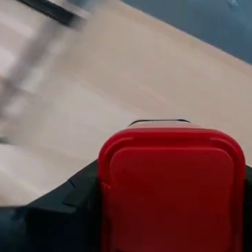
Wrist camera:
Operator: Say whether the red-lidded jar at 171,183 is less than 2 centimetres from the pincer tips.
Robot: No.
